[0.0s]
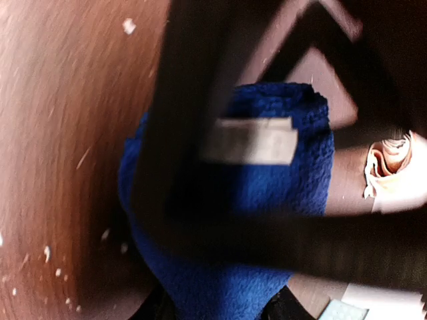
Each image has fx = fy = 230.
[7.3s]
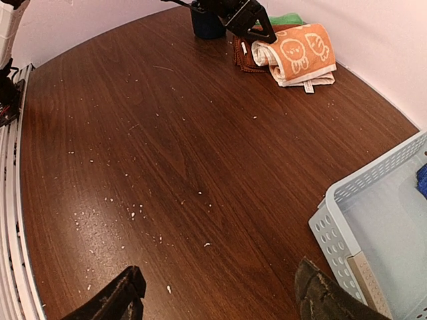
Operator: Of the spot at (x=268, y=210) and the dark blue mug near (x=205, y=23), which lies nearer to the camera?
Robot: The spot at (x=268, y=210).
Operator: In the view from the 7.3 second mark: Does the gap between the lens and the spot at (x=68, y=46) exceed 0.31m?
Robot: Yes.
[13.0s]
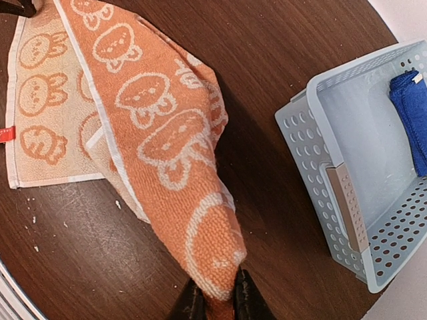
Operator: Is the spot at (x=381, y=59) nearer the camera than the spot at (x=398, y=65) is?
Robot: Yes.
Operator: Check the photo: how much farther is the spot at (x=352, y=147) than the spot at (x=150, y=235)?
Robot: 0.044m.
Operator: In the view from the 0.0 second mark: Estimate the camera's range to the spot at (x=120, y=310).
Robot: 0.077m.
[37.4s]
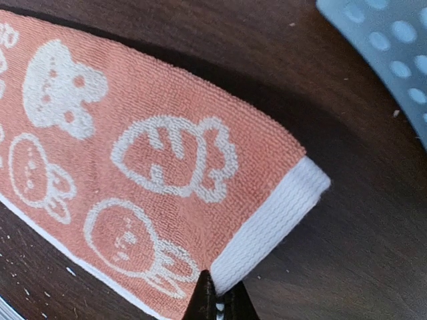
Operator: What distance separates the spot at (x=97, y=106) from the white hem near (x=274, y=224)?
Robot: 0.096m.
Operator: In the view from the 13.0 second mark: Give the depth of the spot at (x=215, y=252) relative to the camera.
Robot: 0.080m.
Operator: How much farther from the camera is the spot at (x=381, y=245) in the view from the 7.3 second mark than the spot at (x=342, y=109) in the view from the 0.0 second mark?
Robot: 0.053m.
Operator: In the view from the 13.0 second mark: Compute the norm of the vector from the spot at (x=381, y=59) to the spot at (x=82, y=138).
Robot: 0.338m.
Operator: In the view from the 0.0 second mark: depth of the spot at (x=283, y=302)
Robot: 0.063m.
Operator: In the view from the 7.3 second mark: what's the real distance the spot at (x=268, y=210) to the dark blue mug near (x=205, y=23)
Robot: 0.435m.
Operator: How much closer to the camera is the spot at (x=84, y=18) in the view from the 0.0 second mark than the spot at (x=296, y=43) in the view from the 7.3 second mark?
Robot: 0.289m.
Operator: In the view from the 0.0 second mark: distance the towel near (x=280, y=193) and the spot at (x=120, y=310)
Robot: 0.085m.
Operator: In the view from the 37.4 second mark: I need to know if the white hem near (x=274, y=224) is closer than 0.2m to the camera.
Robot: Yes.
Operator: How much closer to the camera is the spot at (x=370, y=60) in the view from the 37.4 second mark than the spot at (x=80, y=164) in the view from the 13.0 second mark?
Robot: 0.113m.
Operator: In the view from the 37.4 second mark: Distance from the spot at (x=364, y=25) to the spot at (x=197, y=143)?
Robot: 0.084m.
